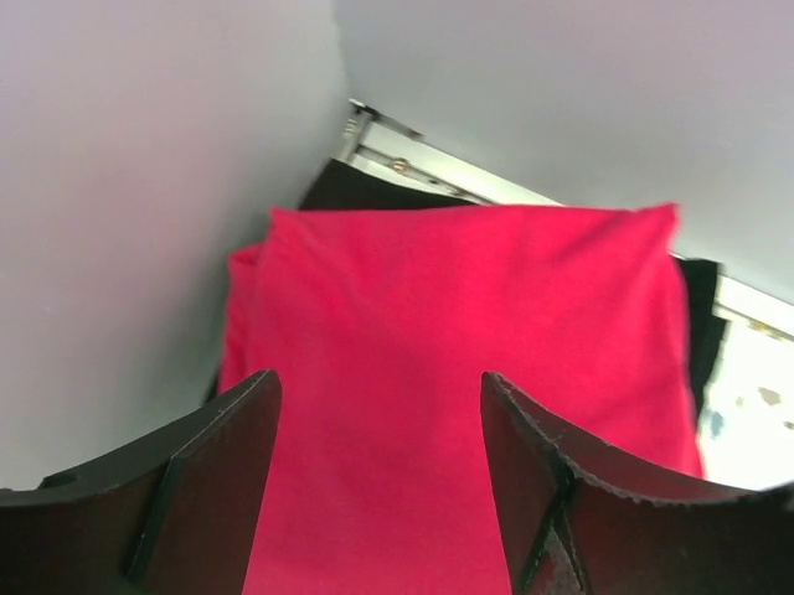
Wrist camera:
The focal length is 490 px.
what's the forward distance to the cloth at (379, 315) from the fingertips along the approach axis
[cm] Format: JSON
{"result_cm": 8.1}
